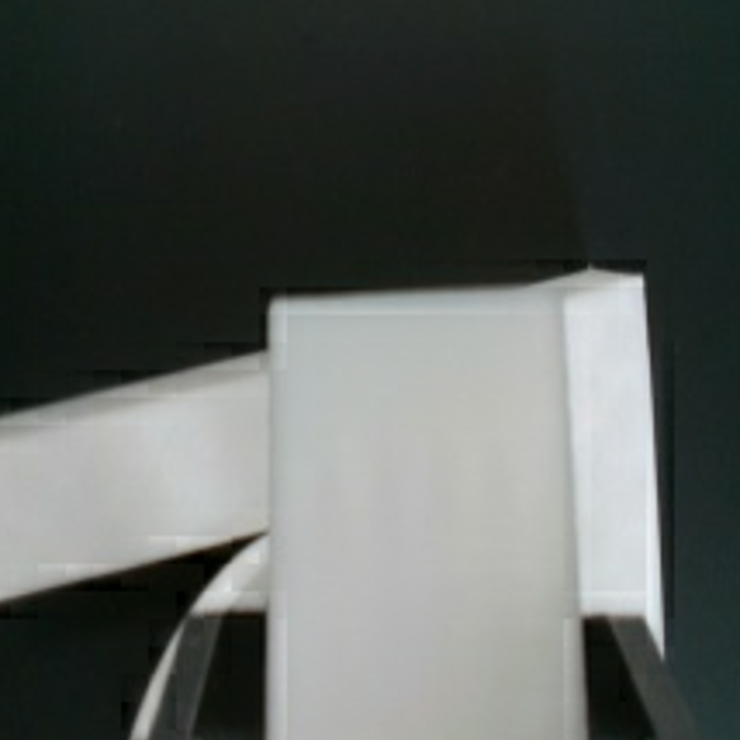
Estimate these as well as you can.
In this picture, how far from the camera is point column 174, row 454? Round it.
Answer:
Approximately 0.13 metres.
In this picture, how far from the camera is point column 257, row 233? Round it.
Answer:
Approximately 0.15 metres.
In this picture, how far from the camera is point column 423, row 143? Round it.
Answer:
Approximately 0.15 metres.
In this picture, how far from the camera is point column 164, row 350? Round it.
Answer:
Approximately 0.15 metres.
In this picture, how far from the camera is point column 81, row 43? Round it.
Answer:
Approximately 0.15 metres.
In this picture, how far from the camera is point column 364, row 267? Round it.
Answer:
Approximately 0.15 metres.
